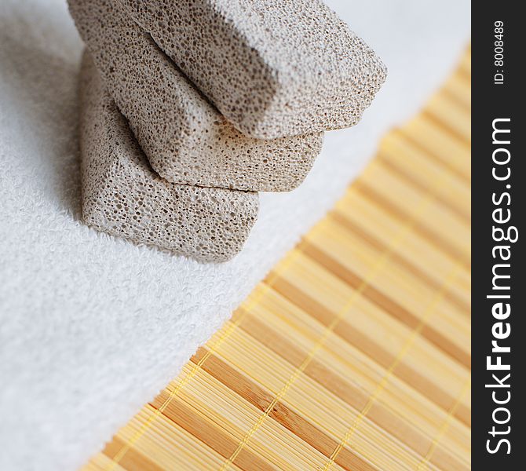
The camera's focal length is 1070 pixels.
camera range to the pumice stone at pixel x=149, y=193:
30.5 cm
